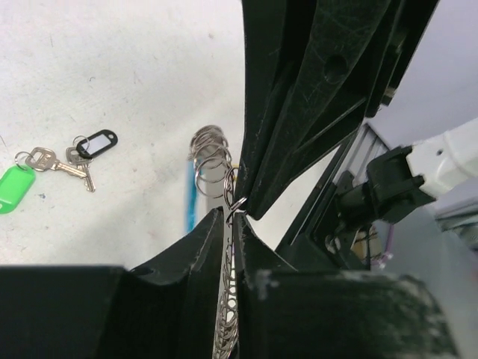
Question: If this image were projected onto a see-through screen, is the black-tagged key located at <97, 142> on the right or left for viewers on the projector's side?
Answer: left

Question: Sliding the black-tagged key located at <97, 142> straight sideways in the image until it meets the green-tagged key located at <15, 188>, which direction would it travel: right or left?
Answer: left

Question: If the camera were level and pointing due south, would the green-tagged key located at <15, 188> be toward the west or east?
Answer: east

